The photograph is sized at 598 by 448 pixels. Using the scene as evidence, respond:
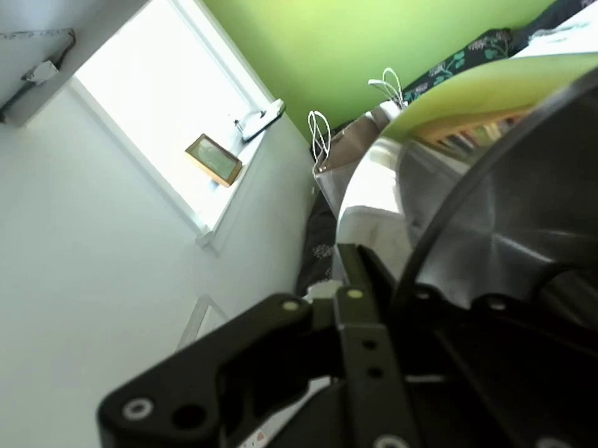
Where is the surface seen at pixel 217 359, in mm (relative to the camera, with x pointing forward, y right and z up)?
(98, -18, -29)

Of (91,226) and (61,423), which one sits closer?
(61,423)

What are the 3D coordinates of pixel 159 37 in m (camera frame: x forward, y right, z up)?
(1.707, -0.528, 0.709)

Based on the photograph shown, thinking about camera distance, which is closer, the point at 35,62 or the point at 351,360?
the point at 351,360

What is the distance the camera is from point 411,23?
2.262 metres

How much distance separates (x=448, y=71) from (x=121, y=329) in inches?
83.18

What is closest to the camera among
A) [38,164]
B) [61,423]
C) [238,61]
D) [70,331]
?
[61,423]

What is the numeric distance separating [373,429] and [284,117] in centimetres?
256.2

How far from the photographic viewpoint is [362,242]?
6.47 inches

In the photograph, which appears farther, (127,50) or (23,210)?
(127,50)

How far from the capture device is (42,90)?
655 mm

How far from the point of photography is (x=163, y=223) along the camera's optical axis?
2.898ft

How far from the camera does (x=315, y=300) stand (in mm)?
135

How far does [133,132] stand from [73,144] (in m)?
0.312

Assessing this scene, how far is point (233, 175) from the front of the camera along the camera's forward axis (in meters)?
1.305

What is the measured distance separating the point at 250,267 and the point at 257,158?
635 mm

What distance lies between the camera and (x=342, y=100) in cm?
258.0

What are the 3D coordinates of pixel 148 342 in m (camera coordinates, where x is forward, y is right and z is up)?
(0.662, -0.222, -0.175)

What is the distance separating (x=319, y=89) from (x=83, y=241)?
2.122 meters

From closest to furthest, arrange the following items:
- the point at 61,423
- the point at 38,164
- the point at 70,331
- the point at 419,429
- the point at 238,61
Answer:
1. the point at 419,429
2. the point at 61,423
3. the point at 70,331
4. the point at 38,164
5. the point at 238,61

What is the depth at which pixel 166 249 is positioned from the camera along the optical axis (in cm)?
83.7

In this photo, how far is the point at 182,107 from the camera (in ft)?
4.881

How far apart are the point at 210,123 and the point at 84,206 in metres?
0.983
